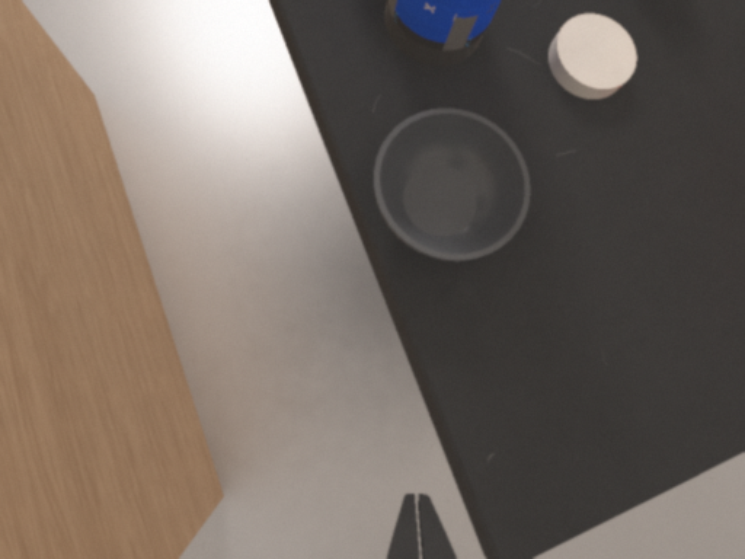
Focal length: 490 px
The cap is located 28.6 cm from the end effector's fingertips.
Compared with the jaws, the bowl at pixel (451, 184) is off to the right.
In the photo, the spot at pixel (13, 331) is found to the left of the gripper.
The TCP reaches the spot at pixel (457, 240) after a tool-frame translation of 3.1 cm to the right, 3.4 cm up and 16.2 cm forward.
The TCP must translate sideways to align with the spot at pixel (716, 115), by 20.3 cm to the right.
